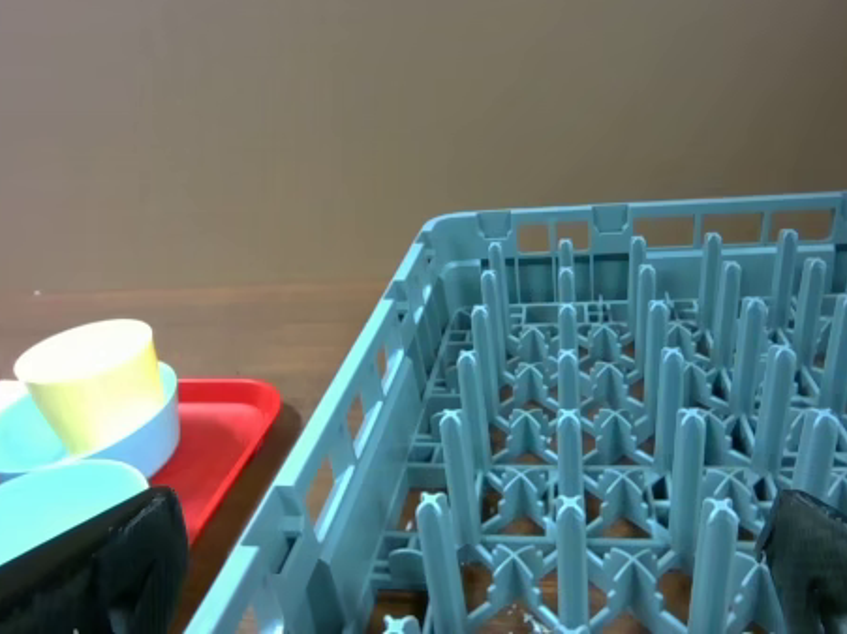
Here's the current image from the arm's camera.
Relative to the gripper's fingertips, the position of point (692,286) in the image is higher.
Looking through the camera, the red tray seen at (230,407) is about 0.452 m away.
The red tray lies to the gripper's left.
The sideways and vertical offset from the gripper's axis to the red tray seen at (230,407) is 0.186 m to the left and 0.194 m down.
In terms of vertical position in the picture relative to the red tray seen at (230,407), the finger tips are further down.
